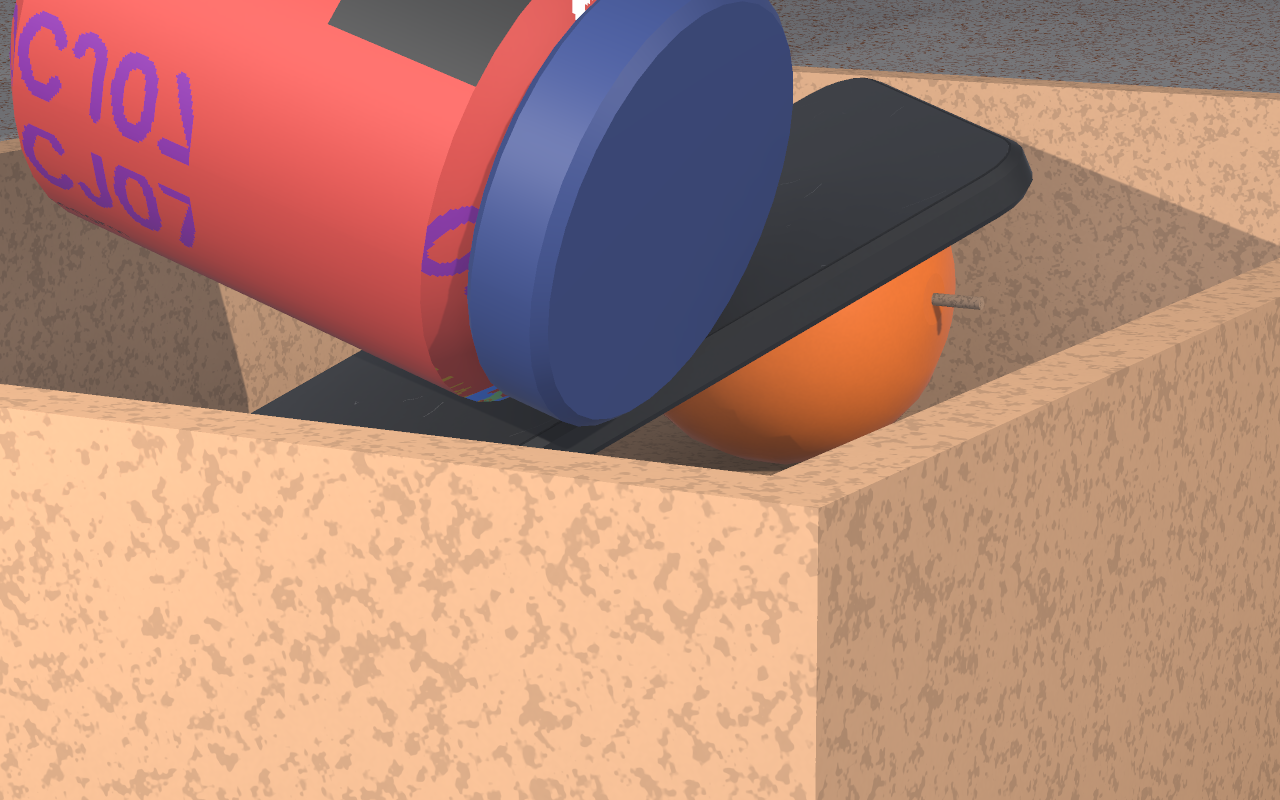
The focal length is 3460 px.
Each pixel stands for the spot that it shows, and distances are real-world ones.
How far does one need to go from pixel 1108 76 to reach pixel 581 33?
94.8cm

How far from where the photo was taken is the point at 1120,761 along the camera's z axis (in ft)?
1.416

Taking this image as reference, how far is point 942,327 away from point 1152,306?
0.058 metres

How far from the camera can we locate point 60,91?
55.0 cm

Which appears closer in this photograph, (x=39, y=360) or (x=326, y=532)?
(x=326, y=532)

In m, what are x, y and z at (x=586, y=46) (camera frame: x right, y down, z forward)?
(-0.008, -0.053, 0.516)

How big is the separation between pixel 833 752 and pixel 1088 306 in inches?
15.10

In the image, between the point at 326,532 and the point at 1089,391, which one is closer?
the point at 326,532

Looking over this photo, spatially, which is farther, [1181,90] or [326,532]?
[1181,90]

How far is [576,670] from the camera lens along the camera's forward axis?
0.364m

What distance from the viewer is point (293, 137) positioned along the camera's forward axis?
528mm

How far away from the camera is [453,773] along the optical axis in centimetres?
37.4

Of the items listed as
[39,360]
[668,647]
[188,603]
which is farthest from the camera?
[39,360]

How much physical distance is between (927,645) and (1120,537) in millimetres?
57

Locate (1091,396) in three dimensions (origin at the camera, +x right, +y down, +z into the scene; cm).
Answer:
(5.4, 0.0, 41.1)

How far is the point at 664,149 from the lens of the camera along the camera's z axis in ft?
1.741

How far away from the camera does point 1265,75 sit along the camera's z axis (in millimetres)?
1444

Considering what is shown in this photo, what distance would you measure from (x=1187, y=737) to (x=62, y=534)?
15.2 cm

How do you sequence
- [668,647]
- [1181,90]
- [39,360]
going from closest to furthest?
[668,647], [39,360], [1181,90]

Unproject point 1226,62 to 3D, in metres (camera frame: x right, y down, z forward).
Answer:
(0.254, -0.146, 1.496)

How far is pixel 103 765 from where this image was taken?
398 mm

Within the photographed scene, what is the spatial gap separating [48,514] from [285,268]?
15.0cm

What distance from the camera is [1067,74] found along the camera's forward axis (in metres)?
1.448
